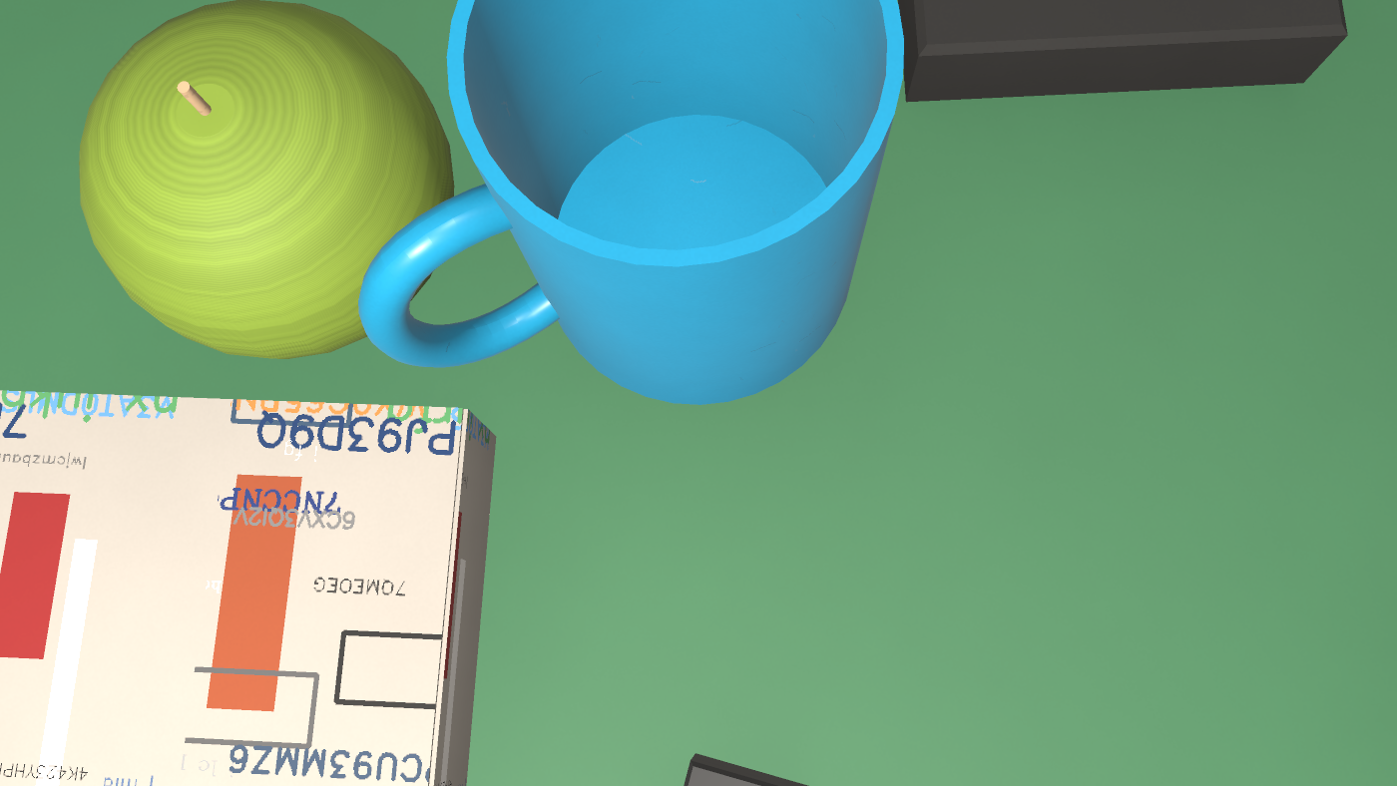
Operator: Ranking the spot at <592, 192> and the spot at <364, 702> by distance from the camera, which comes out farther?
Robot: Between the spot at <364, 702> and the spot at <592, 192>, the one that lies farther from the camera is the spot at <592, 192>.
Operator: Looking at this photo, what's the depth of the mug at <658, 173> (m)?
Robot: Relative to the camera, the mug at <658, 173> sits at a depth of 0.326m.
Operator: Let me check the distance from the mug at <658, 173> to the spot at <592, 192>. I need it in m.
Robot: The distance of the mug at <658, 173> from the spot at <592, 192> is about 0.018m.
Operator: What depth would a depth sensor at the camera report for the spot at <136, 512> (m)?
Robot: From where the picture was taken, the spot at <136, 512> is about 0.280m away.
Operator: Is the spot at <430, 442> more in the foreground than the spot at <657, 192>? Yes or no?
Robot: yes
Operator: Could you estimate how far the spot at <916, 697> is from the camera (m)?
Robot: The depth of the spot at <916, 697> is 0.297m.
